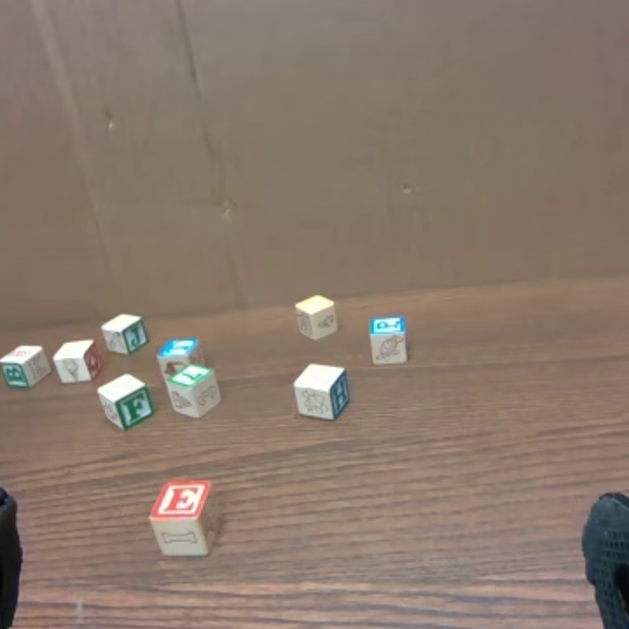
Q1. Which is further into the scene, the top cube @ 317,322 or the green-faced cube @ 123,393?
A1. The top cube

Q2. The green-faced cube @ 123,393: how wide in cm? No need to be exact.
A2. 4 centimetres

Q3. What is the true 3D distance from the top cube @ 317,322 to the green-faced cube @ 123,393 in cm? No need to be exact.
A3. 19 centimetres

